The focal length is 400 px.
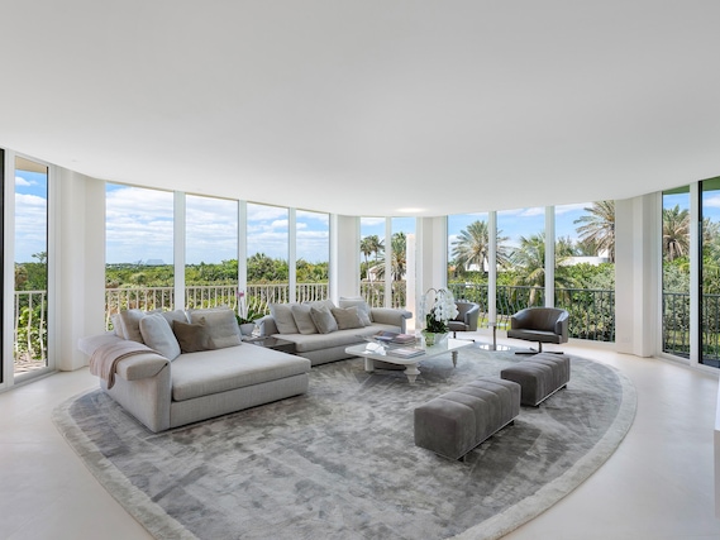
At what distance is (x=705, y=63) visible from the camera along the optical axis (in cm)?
212

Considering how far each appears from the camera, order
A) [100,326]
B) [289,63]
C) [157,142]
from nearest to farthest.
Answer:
1. [289,63]
2. [157,142]
3. [100,326]

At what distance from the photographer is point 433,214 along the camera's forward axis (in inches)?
322

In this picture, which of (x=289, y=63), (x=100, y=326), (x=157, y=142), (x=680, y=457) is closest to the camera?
(x=289, y=63)

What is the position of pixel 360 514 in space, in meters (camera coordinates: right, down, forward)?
(0.00, 1.29, 2.12)

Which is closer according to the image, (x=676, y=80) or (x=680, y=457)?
(x=676, y=80)

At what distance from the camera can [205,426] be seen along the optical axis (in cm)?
334

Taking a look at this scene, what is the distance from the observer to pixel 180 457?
2.79 m

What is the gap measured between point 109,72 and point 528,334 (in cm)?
550

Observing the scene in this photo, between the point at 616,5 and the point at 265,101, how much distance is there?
2078mm

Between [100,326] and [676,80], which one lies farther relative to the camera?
[100,326]

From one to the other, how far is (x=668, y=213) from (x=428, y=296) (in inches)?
173

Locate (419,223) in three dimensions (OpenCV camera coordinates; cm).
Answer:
(133, -103, 876)

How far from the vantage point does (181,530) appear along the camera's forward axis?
2.00 m

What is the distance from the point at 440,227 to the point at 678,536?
7095 mm

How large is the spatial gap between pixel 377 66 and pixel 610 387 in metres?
4.16

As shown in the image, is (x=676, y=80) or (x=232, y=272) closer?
(x=676, y=80)

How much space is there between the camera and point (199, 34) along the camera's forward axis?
2.00m

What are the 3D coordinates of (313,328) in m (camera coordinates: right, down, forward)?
(-0.66, 0.83, 5.75)

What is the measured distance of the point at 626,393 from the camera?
4.09 metres

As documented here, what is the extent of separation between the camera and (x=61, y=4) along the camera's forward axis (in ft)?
5.89

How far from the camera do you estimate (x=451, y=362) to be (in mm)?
5456

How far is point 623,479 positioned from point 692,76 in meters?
2.48
